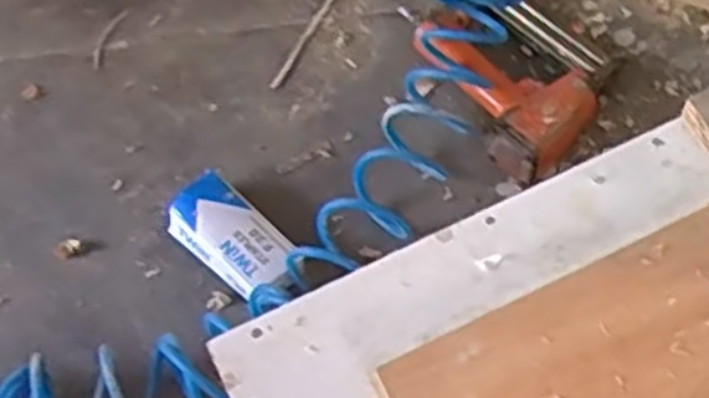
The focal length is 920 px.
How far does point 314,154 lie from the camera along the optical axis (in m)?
0.901

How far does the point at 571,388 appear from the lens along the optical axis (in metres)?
0.548

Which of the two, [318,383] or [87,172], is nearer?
[318,383]

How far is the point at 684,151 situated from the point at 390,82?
1.229ft

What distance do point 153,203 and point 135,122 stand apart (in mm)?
82

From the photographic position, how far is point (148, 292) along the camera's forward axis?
87.2cm

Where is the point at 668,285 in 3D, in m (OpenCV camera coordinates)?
(0.203, 0.055, 0.573)

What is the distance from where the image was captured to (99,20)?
3.331 feet

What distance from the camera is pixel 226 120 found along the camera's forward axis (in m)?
0.931

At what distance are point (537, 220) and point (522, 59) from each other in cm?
35.9

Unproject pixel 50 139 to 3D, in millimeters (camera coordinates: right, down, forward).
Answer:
(-288, -53, 947)

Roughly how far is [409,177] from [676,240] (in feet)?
1.073

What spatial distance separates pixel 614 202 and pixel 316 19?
464 mm

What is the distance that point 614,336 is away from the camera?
1.841ft

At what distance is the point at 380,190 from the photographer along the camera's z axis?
0.863 metres

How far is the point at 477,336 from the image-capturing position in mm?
572

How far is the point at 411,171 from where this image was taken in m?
0.868

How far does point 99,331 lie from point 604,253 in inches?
19.17

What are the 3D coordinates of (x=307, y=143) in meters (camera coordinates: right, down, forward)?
(-0.042, -0.051, 0.903)

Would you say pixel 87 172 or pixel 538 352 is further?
pixel 87 172
